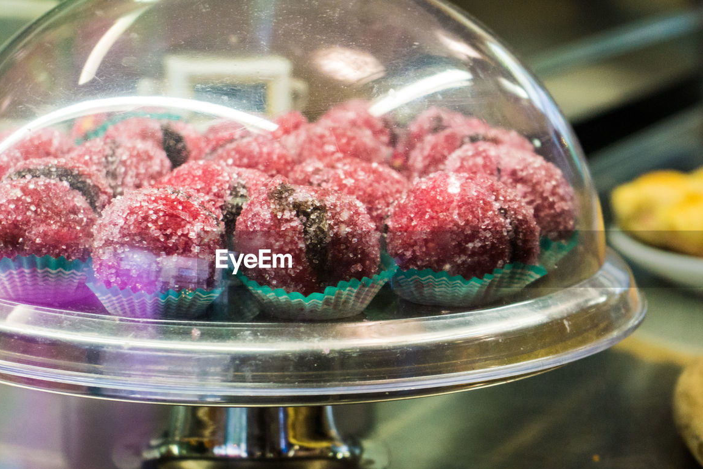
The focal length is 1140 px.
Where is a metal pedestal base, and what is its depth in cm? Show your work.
Location: (252, 455)
Endpoints: (114, 455), (387, 455)
Apparent span = 387 - 114 = 273 px
Actual span ~ 12.4 cm
Distance = focal length * actual span / apparent span = 1140 * 12.4 / 273 = 51.8 cm
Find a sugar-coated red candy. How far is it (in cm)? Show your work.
Location: (461, 225)
Endpoints: (387, 224), (538, 229)
Apparent span = sqrt((538 - 387)**2 + (229 - 224)**2) = 151 px
Actual span ~ 5.8 cm
Distance = focal length * actual span / apparent span = 1140 * 5.8 / 151 = 43.8 cm
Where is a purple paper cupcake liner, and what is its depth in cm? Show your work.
Location: (153, 302)
Endpoints: (96, 295), (210, 303)
Apparent span = sqrt((210 - 96)**2 + (303 - 295)**2) = 114 px
Actual span ~ 4.3 cm
Distance = focal length * actual span / apparent span = 1140 * 4.3 / 114 = 43.0 cm
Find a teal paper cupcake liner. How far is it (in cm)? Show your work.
Location: (464, 287)
Endpoints: (394, 290), (545, 273)
Apparent span = sqrt((545 - 394)**2 + (290 - 273)**2) = 152 px
Actual span ~ 6.0 cm
Distance = focal length * actual span / apparent span = 1140 * 6.0 / 152 = 45.0 cm
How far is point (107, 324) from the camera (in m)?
0.420
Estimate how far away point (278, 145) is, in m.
0.456
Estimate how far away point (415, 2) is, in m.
0.518
